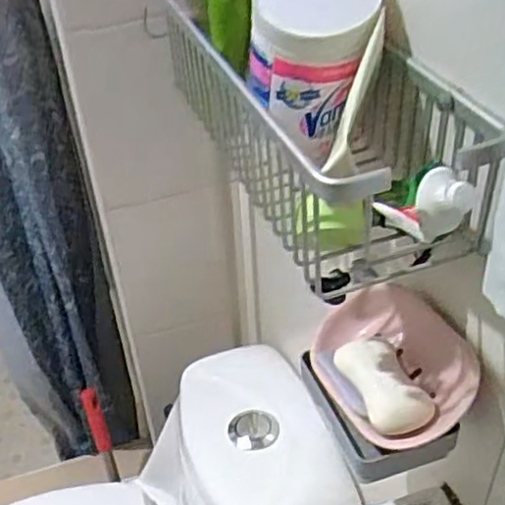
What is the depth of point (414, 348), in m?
0.511
